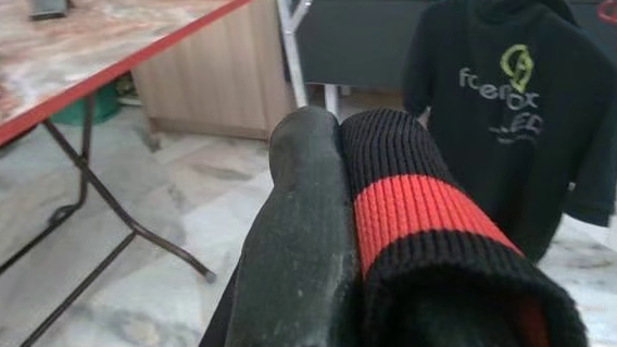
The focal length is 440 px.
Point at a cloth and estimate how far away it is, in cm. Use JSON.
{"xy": [527, 99], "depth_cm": 68.4}
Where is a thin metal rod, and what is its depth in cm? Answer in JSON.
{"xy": [128, 238], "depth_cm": 109.1}
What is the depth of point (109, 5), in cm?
86.4
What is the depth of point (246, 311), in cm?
7.9
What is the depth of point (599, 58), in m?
0.581
